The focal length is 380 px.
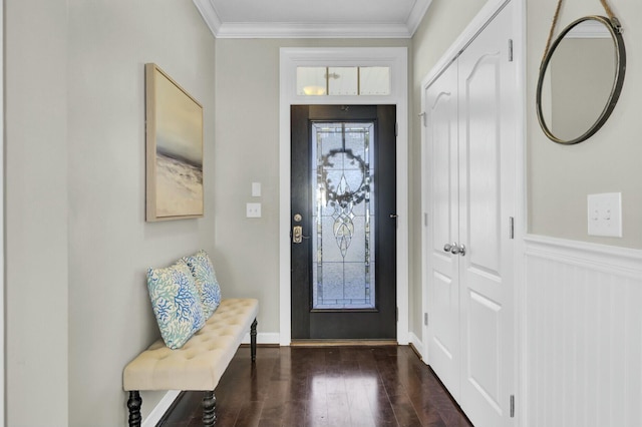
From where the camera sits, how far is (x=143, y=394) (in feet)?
6.25

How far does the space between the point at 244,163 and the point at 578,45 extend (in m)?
2.54

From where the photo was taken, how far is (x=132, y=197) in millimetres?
1793

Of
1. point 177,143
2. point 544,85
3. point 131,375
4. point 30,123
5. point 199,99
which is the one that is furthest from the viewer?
point 199,99

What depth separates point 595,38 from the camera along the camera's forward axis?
3.71ft

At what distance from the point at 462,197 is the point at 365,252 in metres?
1.29

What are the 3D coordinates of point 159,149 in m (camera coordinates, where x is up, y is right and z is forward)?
(0.34, -0.85, 2.02)

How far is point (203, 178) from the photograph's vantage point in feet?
9.32

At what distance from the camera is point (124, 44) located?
1.72m

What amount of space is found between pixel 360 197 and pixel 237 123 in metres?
1.24

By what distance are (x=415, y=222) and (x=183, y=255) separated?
1824 millimetres

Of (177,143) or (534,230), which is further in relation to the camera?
(177,143)

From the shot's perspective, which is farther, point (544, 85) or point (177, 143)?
point (177, 143)

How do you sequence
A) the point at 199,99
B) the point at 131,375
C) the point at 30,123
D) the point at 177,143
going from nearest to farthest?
the point at 30,123 < the point at 131,375 < the point at 177,143 < the point at 199,99

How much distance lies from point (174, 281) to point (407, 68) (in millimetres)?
2558

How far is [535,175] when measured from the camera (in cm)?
148

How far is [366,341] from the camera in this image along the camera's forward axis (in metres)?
3.30

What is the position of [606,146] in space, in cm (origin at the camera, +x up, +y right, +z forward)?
(19, 83, 111)

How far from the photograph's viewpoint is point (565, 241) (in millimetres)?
1268

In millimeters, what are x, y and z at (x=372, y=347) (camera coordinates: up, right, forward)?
(-1125, 434, 3205)

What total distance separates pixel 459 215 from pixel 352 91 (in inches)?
63.6

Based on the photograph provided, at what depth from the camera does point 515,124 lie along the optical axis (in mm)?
1600
